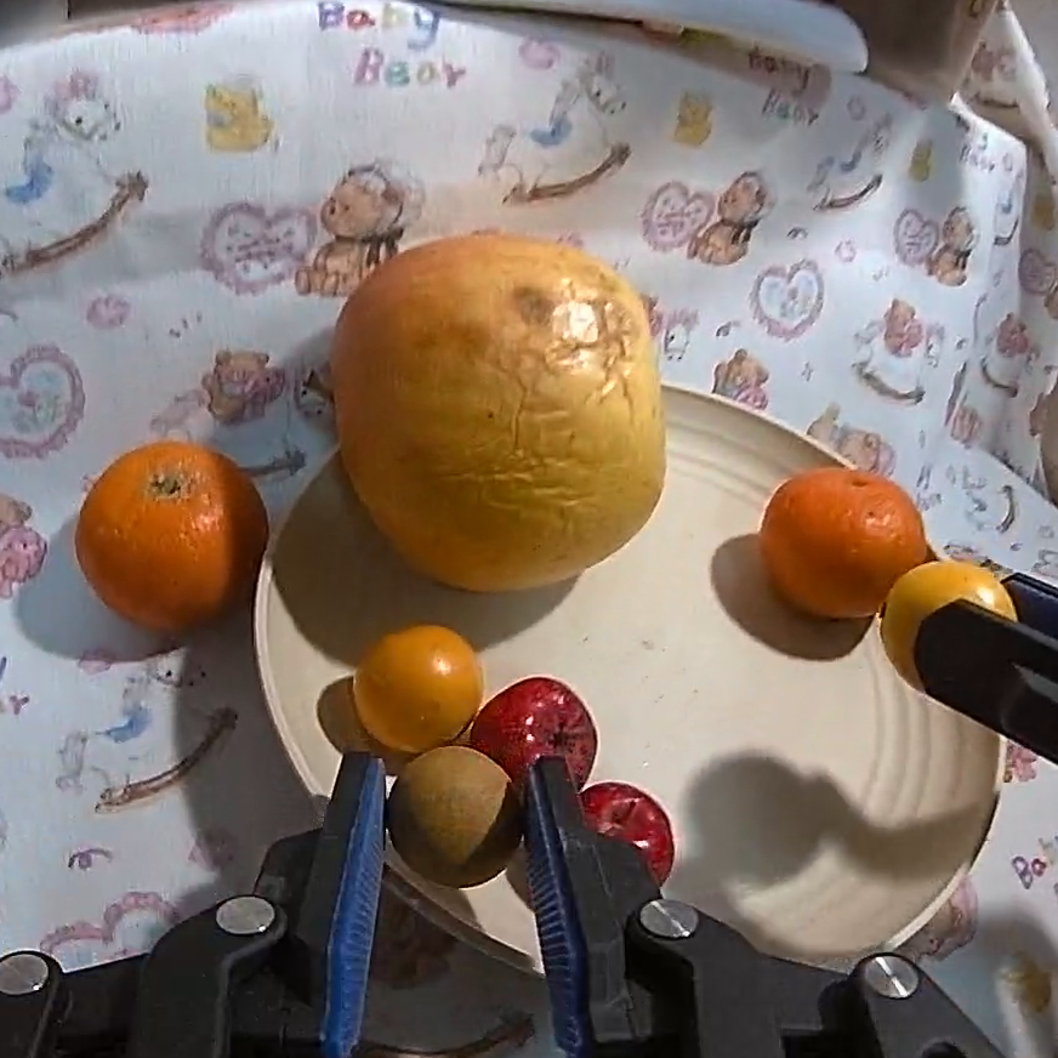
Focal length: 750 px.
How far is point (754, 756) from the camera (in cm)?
16.8
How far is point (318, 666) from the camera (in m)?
0.165
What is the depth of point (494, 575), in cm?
16.5
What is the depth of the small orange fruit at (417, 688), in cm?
15.8
